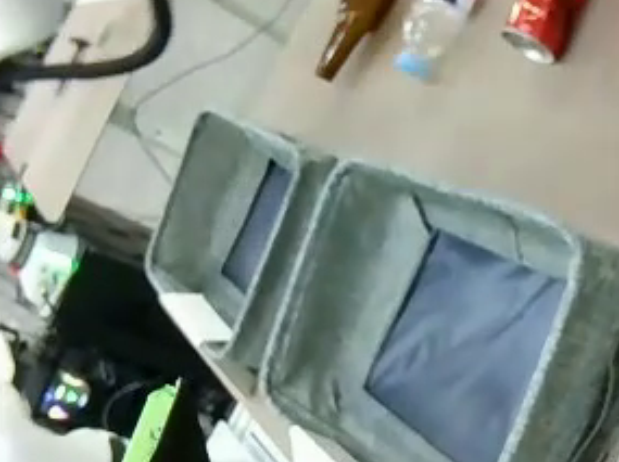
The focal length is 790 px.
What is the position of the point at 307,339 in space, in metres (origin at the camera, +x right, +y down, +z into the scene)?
(-0.003, 0.093, 0.678)

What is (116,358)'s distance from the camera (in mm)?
1990

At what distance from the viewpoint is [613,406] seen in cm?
46.7

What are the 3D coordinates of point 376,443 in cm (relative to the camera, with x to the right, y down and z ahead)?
(5.3, 17.5, 63.2)

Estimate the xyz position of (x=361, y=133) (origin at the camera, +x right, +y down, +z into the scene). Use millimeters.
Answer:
(56, -107, 862)

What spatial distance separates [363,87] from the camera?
2.957ft

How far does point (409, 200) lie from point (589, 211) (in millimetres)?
169

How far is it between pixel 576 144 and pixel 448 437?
0.825 ft

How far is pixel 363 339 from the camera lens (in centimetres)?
68.6

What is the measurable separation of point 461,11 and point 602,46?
190mm

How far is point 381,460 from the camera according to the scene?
613 mm

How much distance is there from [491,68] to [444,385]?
1.000 feet

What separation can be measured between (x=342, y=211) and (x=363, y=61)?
12.58 inches

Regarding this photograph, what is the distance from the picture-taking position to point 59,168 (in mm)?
2064

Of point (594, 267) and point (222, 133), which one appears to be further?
point (222, 133)

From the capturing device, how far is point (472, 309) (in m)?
0.62

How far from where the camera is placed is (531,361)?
1.802 ft

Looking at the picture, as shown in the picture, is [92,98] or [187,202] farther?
[92,98]

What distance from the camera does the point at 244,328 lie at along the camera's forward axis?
742 millimetres

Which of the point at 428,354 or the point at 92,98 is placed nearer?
the point at 428,354

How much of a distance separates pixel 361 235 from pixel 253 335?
14.9cm

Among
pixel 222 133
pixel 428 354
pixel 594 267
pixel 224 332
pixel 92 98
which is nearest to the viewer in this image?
pixel 594 267

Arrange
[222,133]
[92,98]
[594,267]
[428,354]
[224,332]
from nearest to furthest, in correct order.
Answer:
[594,267] → [428,354] → [224,332] → [222,133] → [92,98]
